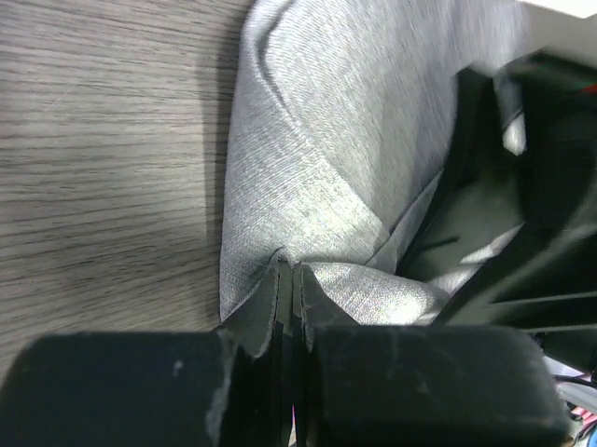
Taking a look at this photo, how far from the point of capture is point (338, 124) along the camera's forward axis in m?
0.161

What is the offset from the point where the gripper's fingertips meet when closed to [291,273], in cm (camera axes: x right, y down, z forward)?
(0.1, -0.2, -2.3)

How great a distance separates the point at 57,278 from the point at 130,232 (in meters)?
0.024

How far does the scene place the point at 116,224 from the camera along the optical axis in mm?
113

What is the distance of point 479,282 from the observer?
157 millimetres

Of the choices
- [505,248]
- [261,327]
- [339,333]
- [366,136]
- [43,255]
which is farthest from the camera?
[366,136]

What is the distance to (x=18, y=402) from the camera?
3.0 centimetres

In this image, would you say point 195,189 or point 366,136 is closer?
point 195,189

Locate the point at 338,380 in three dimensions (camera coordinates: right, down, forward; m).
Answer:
(0.003, 0.014, 0.032)

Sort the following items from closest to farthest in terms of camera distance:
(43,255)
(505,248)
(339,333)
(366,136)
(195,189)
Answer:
(339,333), (43,255), (195,189), (505,248), (366,136)

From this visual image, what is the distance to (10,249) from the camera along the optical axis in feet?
0.319

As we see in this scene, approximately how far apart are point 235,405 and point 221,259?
0.345 feet

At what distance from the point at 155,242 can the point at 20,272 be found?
3.7 centimetres

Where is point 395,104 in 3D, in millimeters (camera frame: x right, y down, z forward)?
(48, -60, 182)

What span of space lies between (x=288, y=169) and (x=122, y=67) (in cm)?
6.4

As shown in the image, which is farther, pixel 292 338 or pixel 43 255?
pixel 43 255

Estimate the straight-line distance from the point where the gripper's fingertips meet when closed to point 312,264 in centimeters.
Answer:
1.5

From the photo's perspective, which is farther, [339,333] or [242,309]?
[242,309]

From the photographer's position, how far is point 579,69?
13.2 cm

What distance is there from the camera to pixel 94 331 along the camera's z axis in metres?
0.120

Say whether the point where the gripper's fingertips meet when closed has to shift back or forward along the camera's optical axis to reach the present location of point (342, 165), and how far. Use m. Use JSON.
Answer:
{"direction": "forward", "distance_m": 0.020}

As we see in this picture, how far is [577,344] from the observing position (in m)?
0.442

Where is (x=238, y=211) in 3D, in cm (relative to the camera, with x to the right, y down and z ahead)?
(-2.2, -0.5, 13.3)

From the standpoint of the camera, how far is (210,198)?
0.433ft

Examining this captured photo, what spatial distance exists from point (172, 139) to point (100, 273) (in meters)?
0.048

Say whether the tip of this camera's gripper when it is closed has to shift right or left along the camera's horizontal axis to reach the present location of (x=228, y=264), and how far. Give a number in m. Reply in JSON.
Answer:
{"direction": "left", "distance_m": 0.024}

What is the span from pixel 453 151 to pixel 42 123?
166 mm
